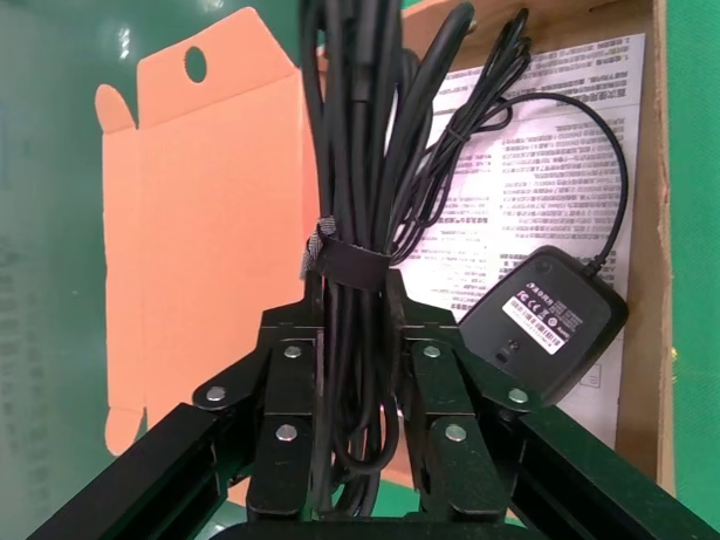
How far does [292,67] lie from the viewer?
0.34 m

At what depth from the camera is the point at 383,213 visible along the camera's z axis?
0.14 meters

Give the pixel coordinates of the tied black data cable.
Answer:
[361,144]

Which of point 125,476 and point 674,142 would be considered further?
point 674,142

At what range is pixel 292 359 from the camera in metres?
0.12

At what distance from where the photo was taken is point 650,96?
219 mm

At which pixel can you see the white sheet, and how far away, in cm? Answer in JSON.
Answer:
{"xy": [542, 166], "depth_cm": 24.6}

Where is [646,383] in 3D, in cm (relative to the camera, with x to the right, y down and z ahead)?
(12.3, 4.9, 22.6)

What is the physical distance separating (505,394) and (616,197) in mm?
154

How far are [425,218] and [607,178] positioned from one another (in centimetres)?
8.7

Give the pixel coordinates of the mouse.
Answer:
(544, 323)

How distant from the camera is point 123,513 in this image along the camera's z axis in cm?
7.4

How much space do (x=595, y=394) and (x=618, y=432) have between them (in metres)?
0.02

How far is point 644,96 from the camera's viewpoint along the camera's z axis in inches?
8.65

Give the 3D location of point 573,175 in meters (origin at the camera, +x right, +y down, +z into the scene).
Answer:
(0.096, -0.043, 0.239)

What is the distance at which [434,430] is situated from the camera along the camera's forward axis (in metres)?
0.09

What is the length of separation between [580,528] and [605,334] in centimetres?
14.4

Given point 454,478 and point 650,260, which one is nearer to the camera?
point 454,478

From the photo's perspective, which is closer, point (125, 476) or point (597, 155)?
point (125, 476)

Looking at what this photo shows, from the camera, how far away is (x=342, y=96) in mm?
134
